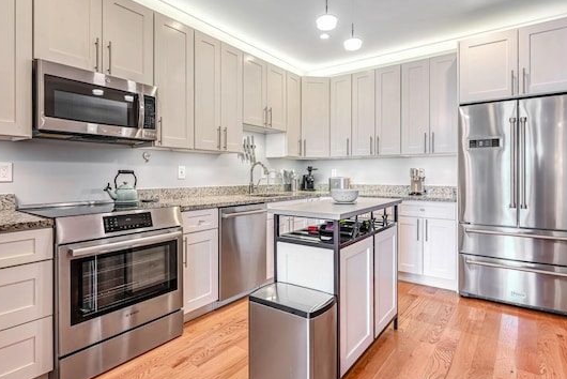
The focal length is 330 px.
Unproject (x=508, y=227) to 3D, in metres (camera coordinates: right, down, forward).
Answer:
(2.00, 0.34, 2.93)

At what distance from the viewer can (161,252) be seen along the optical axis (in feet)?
7.37

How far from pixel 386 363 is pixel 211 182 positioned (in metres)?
2.33

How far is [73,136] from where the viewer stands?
6.89 feet

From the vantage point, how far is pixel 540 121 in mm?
2791

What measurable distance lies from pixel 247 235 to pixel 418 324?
5.18ft

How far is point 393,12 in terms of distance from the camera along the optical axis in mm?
3095

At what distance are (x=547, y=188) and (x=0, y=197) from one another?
405 centimetres

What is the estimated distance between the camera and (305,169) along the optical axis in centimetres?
485

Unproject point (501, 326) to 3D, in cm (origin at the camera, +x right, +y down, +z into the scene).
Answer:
(168, 106, 255)

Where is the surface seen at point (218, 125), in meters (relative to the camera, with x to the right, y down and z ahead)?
(-0.62, -0.61, 3.13)

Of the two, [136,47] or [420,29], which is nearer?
[136,47]

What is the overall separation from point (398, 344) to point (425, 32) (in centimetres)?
312

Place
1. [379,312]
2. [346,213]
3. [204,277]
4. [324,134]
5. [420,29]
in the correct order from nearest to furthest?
[346,213], [379,312], [204,277], [420,29], [324,134]

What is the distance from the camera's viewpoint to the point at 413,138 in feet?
12.2

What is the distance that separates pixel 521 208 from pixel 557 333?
999mm

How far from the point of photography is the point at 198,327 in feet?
8.27

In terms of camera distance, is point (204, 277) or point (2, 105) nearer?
point (2, 105)

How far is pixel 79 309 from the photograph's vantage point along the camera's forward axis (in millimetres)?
1814

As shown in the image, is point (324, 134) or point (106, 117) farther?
point (324, 134)

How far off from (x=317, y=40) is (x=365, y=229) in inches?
101

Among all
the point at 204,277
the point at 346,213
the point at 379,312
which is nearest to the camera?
the point at 346,213

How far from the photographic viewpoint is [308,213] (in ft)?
5.55
